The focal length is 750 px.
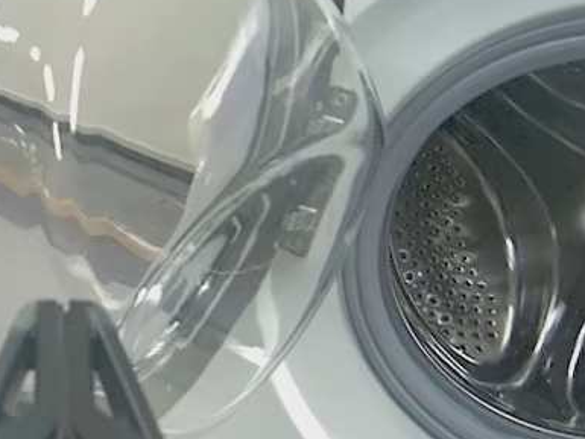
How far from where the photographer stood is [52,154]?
0.308 metres

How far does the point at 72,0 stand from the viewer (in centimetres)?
31.2

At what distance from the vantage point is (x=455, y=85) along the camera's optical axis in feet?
2.053

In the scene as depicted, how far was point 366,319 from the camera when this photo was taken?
0.674 m

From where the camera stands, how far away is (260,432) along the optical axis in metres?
0.699

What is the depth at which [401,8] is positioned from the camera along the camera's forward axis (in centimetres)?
62.9

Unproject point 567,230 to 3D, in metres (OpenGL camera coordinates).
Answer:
(0.312, -0.017, -0.980)

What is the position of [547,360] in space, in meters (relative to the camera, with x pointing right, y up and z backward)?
(0.295, -0.172, -0.973)

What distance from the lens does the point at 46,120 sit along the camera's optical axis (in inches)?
12.13

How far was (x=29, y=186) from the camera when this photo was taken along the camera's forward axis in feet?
0.997

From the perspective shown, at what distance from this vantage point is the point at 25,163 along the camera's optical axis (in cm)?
30.3
